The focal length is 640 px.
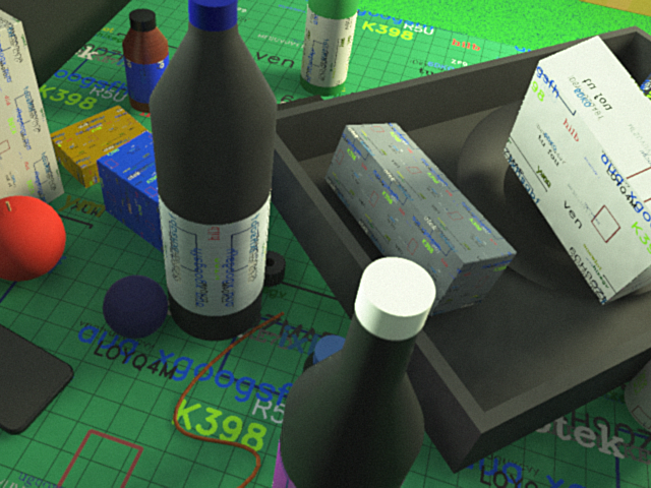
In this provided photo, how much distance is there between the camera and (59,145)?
688 mm

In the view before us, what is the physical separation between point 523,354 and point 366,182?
22.6 centimetres

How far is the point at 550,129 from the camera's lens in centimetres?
61.5

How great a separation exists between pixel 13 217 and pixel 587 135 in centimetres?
50.7

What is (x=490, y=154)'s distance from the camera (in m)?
0.752

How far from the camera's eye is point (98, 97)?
2.625 ft

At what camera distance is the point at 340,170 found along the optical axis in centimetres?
69.4

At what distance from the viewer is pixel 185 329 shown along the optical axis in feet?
1.904

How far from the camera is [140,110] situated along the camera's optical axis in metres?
0.788

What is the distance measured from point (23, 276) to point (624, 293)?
57.7 centimetres

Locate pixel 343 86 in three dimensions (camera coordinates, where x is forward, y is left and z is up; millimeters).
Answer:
(868, -24, 213)

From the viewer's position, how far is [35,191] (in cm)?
64.4

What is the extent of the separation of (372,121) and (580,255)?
280 mm

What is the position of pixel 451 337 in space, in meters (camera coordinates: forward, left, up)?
(0.615, -0.119, -0.089)

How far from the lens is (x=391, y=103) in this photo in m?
0.766

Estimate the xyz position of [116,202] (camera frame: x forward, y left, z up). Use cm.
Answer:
(64.4, 21.4, 4.2)

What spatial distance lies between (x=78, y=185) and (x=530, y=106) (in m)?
0.480
